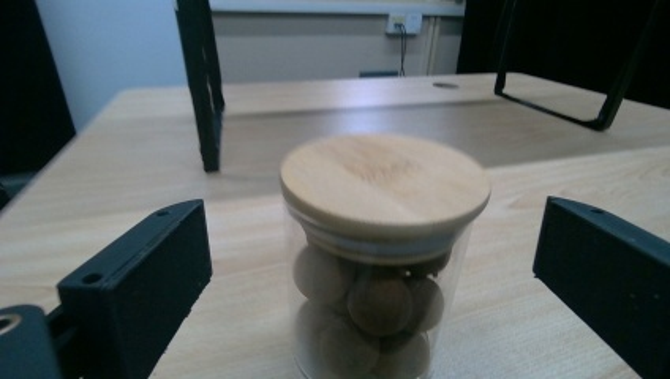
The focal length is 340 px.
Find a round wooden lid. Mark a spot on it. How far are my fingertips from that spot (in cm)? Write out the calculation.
Where the fingertips would meet: pixel (364, 212), depth ≈ 11.4 cm
Round wooden lid: pixel (375, 185), depth ≈ 10.6 cm
Forward = object depth − fingertip depth = 10.6 − 11.4 = -0.8 cm
Right of the fingertips ≈ 0.3 cm
Down from the fingertips ≈ -0.9 cm
Total distance = √(forward² + right² + down²) = √((-0.8)² + 0.3² + (-0.9)²) = 1.2 cm
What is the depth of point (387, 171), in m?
0.12
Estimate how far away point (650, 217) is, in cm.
24.9
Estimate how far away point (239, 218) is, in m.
0.25
